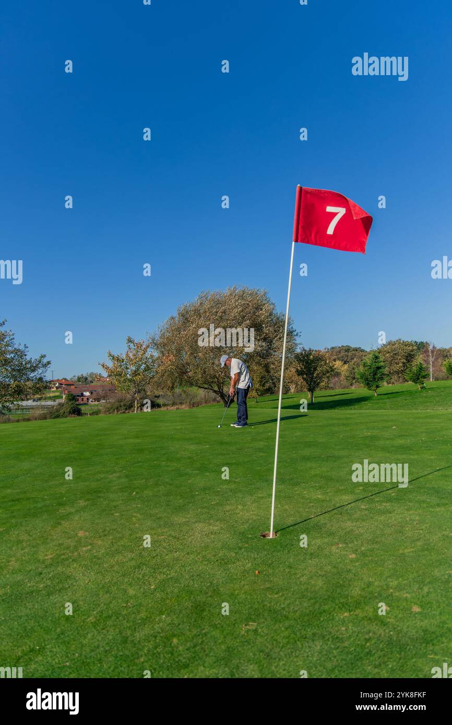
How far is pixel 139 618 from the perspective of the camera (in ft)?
11.8

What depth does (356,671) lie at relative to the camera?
2.94 m

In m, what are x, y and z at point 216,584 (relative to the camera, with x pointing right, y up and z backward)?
(-0.09, -2.07, -4.10)

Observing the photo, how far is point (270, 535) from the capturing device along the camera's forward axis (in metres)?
5.29

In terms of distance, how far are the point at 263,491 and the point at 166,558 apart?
9.36 ft

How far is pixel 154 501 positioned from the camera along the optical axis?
22.7ft

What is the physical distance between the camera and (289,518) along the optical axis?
5965mm

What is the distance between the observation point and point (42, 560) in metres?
4.82

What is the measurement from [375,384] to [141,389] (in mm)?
23051

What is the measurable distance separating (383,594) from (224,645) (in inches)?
60.2

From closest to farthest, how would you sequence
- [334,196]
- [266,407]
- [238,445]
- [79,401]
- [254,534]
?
[254,534] < [334,196] < [238,445] < [266,407] < [79,401]

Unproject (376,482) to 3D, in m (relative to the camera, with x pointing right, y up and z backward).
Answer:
(2.63, -2.11, -7.70)

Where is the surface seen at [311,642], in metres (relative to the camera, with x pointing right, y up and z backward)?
(0.63, -2.05, -3.21)

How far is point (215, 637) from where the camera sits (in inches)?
130

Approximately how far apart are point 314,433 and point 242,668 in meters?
10.5

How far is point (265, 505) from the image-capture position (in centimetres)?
657

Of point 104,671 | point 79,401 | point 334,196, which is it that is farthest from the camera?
point 79,401

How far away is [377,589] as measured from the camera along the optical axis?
393cm

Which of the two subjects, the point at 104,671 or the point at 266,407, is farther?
the point at 266,407

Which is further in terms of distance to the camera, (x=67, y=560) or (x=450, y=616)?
(x=67, y=560)

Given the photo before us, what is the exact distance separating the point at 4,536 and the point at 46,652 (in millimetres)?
2802

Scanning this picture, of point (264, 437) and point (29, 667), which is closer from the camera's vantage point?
point (29, 667)

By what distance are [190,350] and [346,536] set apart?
3374 cm
